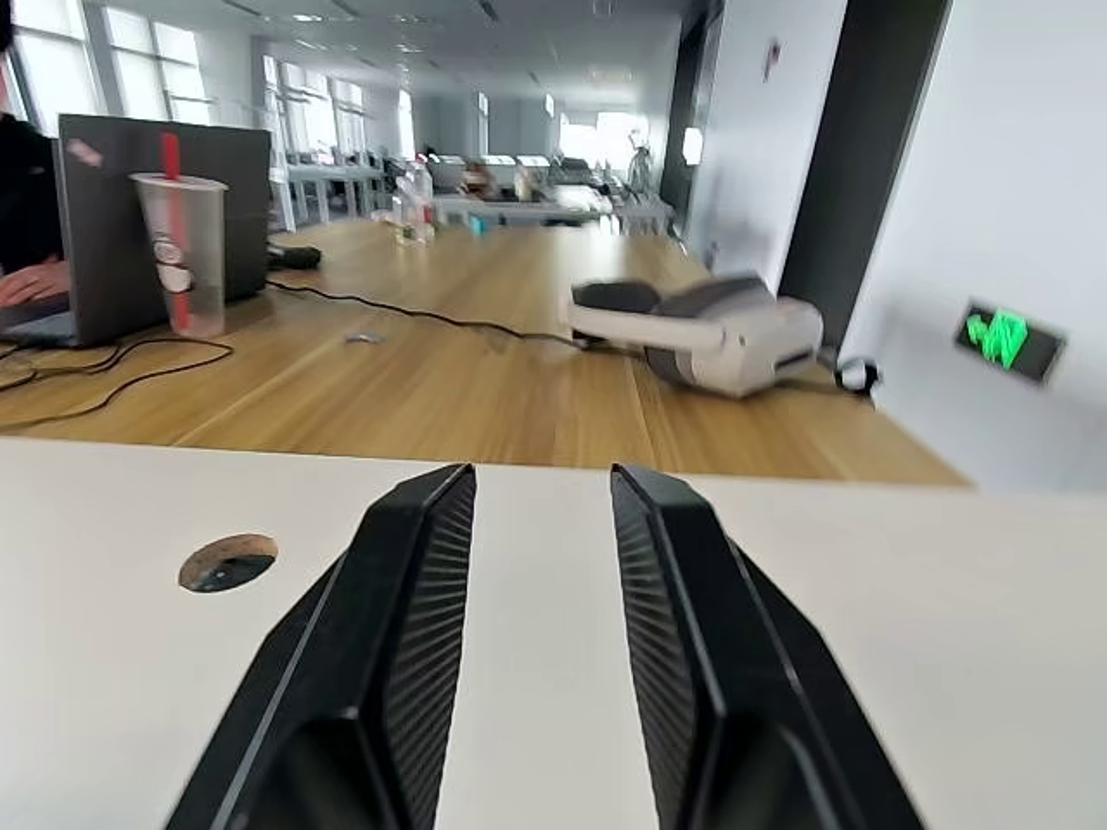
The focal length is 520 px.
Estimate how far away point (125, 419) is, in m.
0.461
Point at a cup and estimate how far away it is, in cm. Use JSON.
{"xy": [182, 208], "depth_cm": 57.5}
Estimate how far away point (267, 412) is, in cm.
49.1
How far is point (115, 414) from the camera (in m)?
0.469
